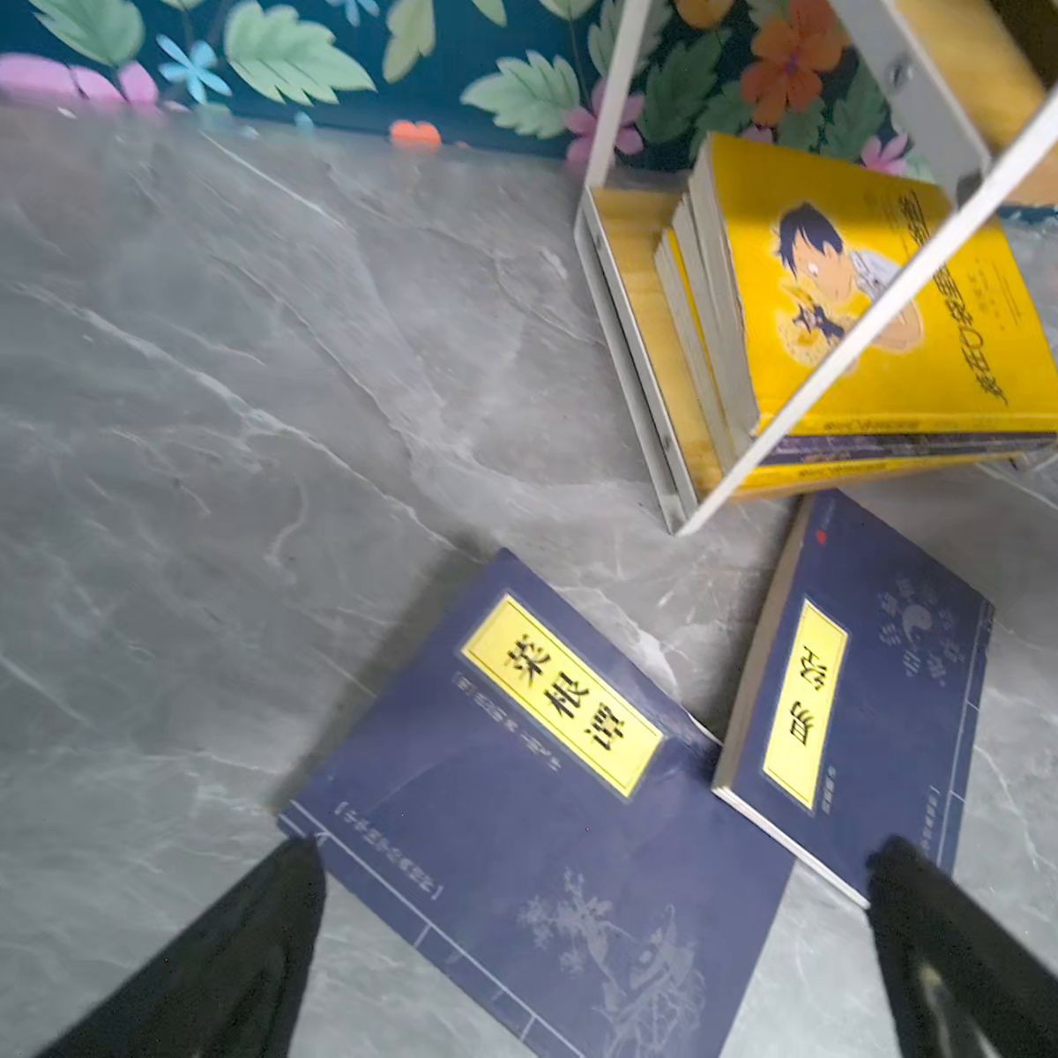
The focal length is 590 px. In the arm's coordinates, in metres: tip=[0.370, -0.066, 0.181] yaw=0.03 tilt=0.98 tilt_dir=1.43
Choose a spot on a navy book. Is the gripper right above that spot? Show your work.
Navy book: at (549, 825)
Spot straight below the gripper: (492, 880)
Gap right in the picture ≈ 0.022 m
Gap up in the picture ≈ 0.018 m
Picture right, in the arm's axes = (cos(yaw), sin(yaw)) = (cos(0.03), sin(0.03)) = (1.000, 0.030)
Picture up, in the arm's axes = (-sin(yaw), cos(yaw)) = (-0.030, 1.000)
Move = gap right × picture right + gap up × picture up = 0.022 × (1.000, 0.030) + 0.018 × (-0.030, 1.000) = (0.021, 0.019) m
New position = tip + move = (0.370, -0.066) + (0.021, 0.019) = (0.391, -0.047) m
Distance to move = √(0.021² + 0.019²) = 0.028 m
Lined up (within 0.02 m)? 0.028 ≥ 0.02, so no
